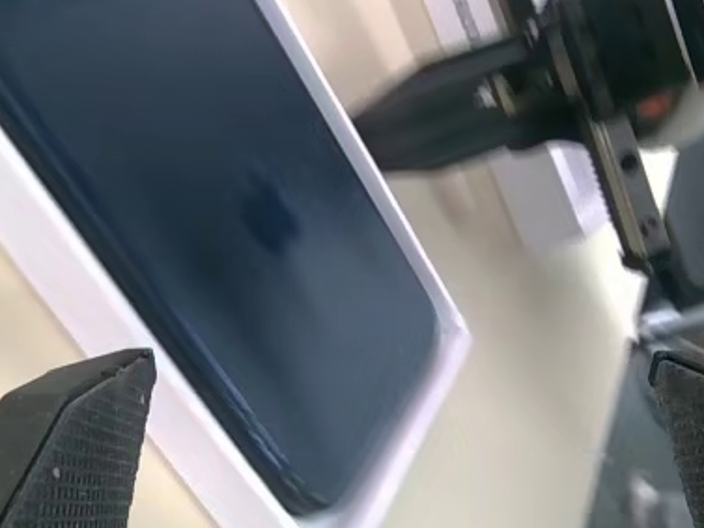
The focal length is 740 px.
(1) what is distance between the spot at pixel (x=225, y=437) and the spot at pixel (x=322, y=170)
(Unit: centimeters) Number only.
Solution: 8.5
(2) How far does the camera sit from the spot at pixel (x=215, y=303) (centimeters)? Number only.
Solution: 15.4
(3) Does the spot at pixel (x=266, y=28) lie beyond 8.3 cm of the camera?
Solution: yes
